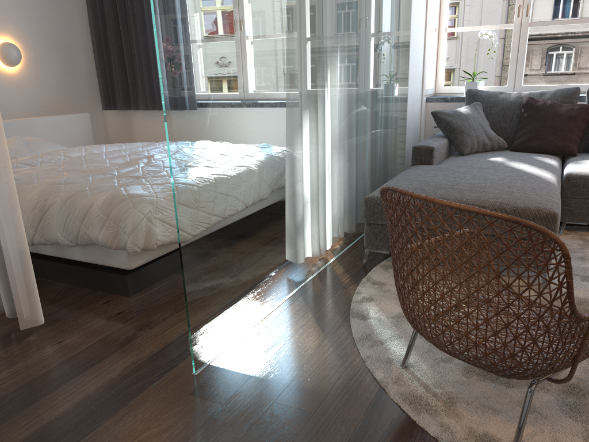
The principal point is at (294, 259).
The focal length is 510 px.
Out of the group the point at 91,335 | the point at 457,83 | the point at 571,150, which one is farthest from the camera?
the point at 457,83

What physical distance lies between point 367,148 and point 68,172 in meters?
1.83

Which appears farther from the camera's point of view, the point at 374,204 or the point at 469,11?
the point at 469,11

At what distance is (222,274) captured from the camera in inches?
77.9

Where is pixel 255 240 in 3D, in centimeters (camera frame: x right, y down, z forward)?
(-17, -8, 218)

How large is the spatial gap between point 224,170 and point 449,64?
62.1m

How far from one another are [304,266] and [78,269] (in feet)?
3.95

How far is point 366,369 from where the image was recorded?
6.22 ft

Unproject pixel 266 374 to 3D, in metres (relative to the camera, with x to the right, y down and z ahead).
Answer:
(-0.11, 0.43, 1.89)

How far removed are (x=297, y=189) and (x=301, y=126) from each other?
30cm

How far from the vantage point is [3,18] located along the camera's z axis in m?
4.38

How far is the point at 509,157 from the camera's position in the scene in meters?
3.56

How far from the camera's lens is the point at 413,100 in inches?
164

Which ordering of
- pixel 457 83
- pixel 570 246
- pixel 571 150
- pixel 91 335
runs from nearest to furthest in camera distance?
pixel 91 335
pixel 570 246
pixel 571 150
pixel 457 83

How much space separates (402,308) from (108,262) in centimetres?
156

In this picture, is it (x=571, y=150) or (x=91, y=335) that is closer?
(x=91, y=335)

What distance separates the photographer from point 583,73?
50226mm

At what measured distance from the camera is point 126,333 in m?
2.23

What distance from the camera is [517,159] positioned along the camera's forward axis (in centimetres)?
349

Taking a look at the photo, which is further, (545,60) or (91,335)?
(545,60)

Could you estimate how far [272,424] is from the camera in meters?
1.62

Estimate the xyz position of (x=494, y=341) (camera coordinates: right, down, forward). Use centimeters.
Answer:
(55, 22, 139)

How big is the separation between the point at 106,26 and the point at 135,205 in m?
3.38
